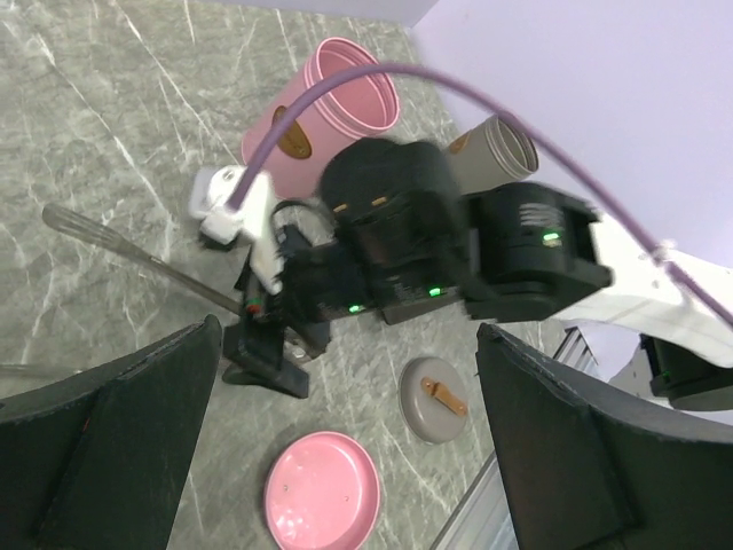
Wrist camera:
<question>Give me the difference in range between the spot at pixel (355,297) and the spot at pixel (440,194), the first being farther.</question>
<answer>78 mm</answer>
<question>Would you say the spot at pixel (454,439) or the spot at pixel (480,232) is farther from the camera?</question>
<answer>the spot at pixel (454,439)</answer>
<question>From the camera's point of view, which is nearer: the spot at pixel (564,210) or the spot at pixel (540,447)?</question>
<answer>the spot at pixel (540,447)</answer>
